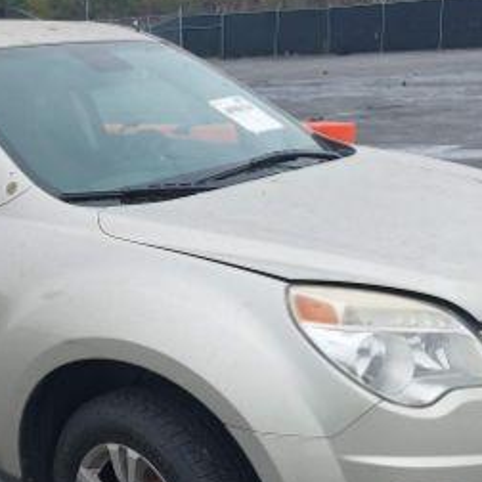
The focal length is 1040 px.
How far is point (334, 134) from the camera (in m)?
4.73
